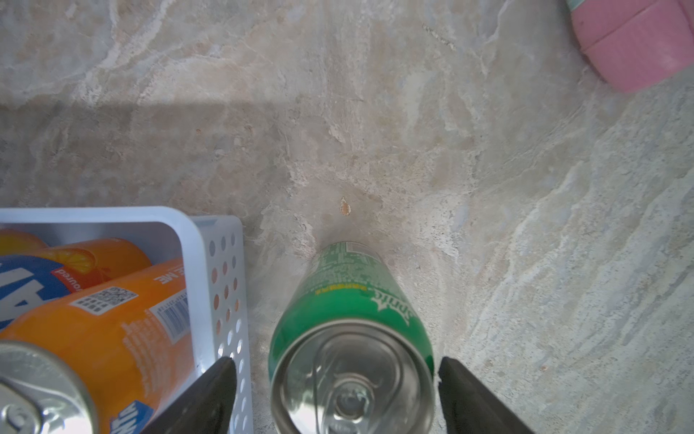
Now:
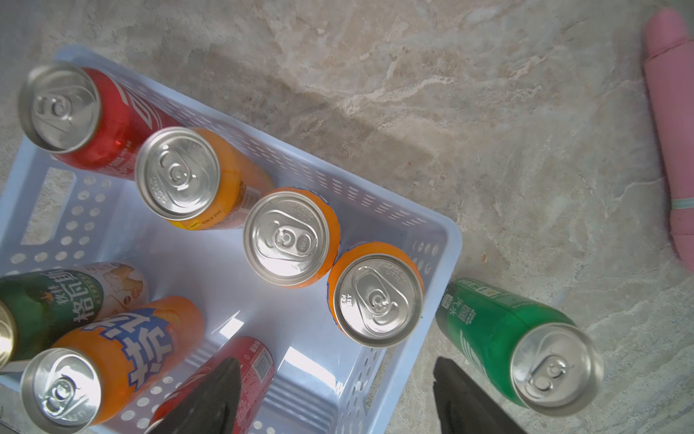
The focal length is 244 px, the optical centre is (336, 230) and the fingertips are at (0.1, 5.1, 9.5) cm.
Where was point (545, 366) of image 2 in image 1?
[338, 400]
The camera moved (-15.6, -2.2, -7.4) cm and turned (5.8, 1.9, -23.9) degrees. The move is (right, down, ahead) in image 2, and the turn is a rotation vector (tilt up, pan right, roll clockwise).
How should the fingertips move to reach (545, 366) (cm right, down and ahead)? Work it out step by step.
Match in image 1: (338, 400)
Lens distortion: small
With the camera's turn undone = (338, 400) rotated by (-5.8, -1.9, 23.9) degrees = (250, 423)
Parallax in x = 250 - 545 = -295 px
Pixels from centre = 250 - 336 = -86 px
Depth = (focal length × move right - pixels from centre × move ahead) / parallax = (244 × (-15.6) - (-86) × (-7.4)) / (-295) = (-3806.4 - 636.4) / (-295) = -4442.8 / (-295) = 15.1 cm
Right of the camera ≈ 13.1 cm
Down from the camera ≈ 7.9 cm
Offset = (right, down, depth) - fingertips = (13.1, 7.9, 15.1) - (0.1, 5.1, 9.5) = (13.0, 2.8, 5.6) cm
Would closing now pinch that exact spot? no
